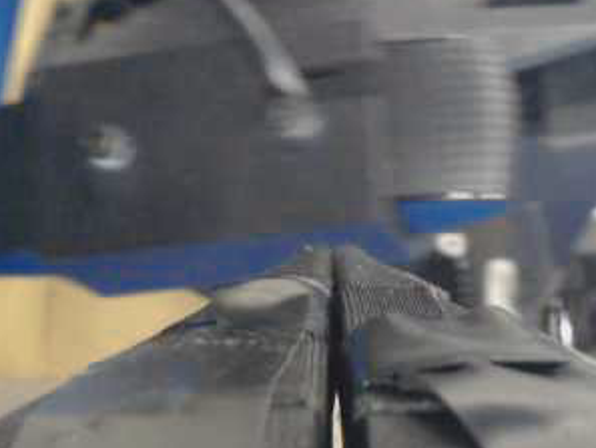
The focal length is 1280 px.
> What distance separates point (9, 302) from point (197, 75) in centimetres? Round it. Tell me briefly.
Just about 17 centimeters.
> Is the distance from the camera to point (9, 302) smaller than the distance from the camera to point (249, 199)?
No.
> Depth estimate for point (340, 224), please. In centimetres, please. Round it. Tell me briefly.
Depth: 21 centimeters.
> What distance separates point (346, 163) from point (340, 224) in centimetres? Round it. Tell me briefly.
Just about 1 centimeter.
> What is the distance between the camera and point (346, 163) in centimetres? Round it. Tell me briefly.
It's about 21 centimeters away.
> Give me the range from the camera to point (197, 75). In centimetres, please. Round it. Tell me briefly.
Approximately 22 centimeters.
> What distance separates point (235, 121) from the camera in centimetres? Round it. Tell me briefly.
Maybe 22 centimeters.
